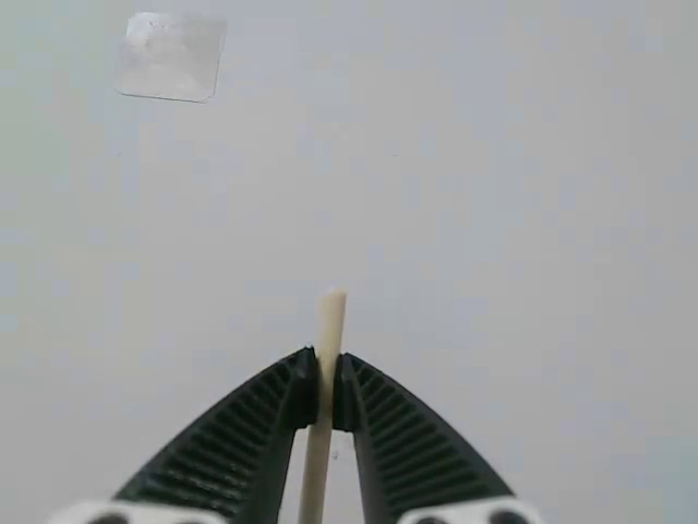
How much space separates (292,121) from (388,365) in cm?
15.5

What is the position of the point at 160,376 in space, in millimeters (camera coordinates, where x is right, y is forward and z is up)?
(-104, 257, -59)

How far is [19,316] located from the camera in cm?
26.0

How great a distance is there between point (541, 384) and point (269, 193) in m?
0.19

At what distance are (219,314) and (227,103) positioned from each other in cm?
12.9

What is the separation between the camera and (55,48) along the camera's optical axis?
0.30m

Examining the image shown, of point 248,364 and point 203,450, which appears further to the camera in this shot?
point 248,364

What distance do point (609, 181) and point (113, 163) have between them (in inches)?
11.63

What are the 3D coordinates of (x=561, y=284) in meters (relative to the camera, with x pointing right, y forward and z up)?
(0.116, 0.286, -0.013)

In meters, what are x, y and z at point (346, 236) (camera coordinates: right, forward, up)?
(-0.008, 0.282, 0.015)

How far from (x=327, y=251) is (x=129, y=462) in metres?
0.15

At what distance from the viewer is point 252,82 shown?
0.994 ft

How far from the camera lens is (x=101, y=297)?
26.4 cm

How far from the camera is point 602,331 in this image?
0.921 feet

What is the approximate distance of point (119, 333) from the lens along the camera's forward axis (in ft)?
0.85

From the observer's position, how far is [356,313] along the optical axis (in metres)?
0.27

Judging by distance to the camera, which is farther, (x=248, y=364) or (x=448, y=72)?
(x=448, y=72)

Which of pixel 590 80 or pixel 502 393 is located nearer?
pixel 502 393

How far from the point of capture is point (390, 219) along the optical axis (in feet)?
0.94

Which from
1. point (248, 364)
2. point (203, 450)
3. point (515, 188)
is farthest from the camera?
point (515, 188)

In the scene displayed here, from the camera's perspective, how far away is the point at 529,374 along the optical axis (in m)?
0.27

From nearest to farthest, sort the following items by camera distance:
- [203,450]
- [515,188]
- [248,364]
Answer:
[203,450]
[248,364]
[515,188]

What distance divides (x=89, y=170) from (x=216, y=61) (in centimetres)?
10.0
